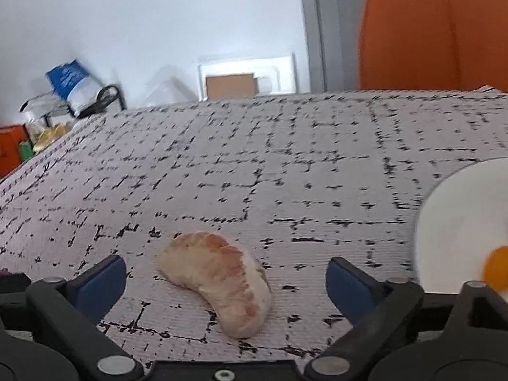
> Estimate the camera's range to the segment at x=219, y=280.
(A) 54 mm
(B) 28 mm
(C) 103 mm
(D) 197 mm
D
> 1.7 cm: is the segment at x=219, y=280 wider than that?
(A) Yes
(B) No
A
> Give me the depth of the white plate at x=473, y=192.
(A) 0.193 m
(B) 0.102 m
A
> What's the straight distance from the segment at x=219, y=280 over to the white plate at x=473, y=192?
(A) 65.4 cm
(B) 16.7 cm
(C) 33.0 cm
B
